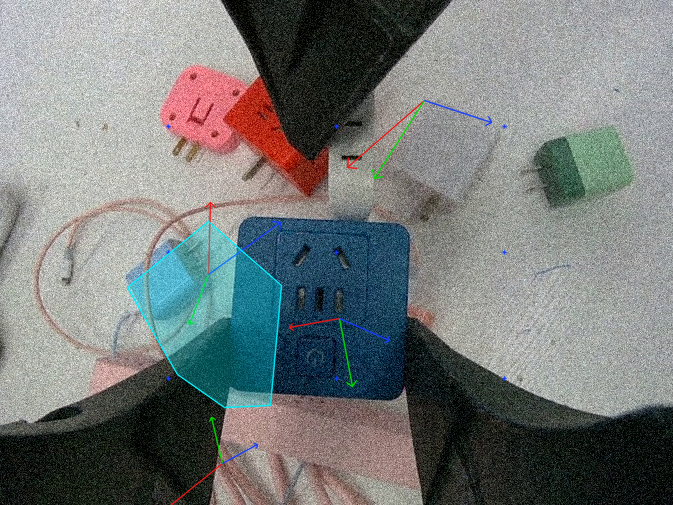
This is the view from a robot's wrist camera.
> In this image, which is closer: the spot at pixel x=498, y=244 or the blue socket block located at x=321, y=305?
The blue socket block located at x=321, y=305
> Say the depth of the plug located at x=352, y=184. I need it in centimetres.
14.2 cm
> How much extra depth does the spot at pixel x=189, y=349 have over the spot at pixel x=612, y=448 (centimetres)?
6.8 cm
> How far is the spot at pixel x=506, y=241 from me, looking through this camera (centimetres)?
27.9 cm
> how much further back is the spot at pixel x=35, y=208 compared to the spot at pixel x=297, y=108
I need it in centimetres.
20.8 cm
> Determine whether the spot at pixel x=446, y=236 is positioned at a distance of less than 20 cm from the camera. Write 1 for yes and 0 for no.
0
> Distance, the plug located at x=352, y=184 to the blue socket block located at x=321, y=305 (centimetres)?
4.3 cm
